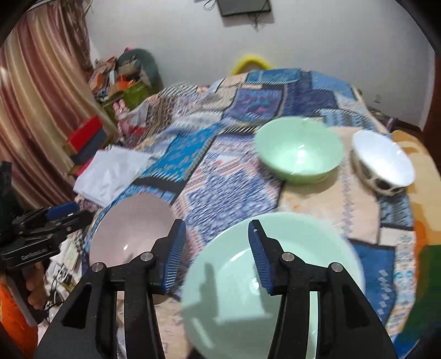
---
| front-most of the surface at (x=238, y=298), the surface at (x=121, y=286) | the surface at (x=121, y=286) |
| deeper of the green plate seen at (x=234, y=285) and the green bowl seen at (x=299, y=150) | the green bowl |
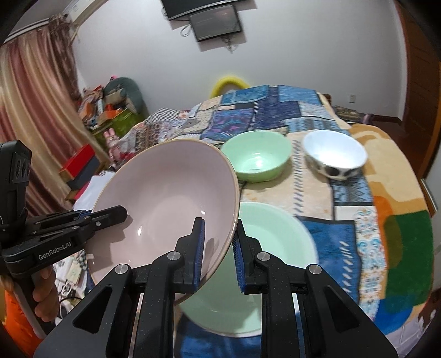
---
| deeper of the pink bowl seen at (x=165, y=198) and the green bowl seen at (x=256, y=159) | the green bowl |
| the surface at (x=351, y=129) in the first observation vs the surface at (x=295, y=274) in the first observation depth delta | 21cm |
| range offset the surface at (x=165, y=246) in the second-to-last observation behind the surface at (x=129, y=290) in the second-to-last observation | 3cm |
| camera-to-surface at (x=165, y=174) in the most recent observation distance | 18cm |
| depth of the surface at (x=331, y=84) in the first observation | 48cm |
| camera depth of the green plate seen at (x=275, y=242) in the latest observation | 21cm |
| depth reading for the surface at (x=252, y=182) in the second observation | 31cm |
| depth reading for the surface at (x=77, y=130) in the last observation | 126cm |
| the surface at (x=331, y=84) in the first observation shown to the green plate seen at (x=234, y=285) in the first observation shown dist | 75cm |
